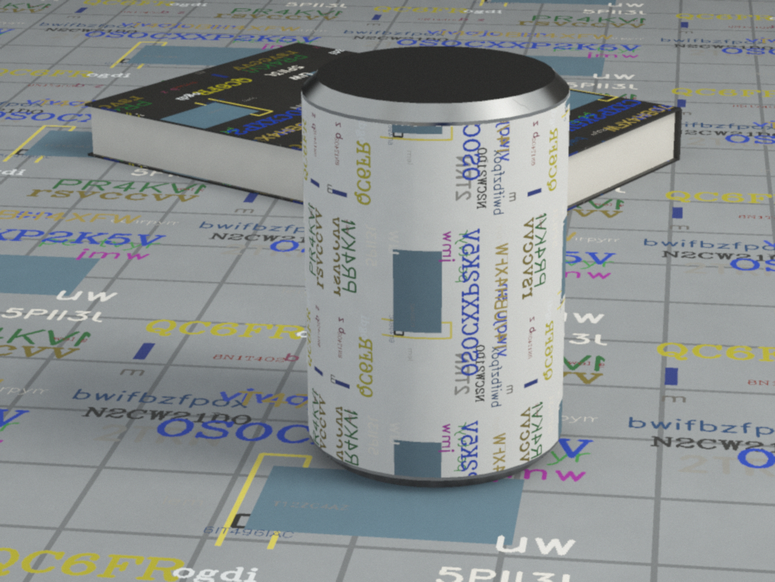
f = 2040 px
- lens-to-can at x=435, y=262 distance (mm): 542
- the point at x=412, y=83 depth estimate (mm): 552
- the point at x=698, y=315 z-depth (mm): 696
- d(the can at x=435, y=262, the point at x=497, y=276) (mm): 18
